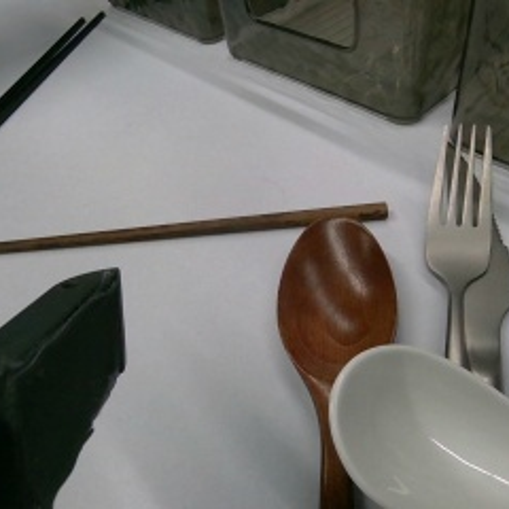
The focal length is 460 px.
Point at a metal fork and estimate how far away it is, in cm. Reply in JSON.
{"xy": [459, 236], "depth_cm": 17.5}
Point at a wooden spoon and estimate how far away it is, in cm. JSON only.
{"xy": [338, 304], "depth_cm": 15.5}
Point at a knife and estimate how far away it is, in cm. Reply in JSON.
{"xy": [493, 293], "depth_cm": 16.0}
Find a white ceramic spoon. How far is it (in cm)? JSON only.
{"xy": [440, 446], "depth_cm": 11.8}
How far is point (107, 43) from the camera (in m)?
0.355
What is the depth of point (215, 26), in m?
0.320
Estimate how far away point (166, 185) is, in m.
0.230
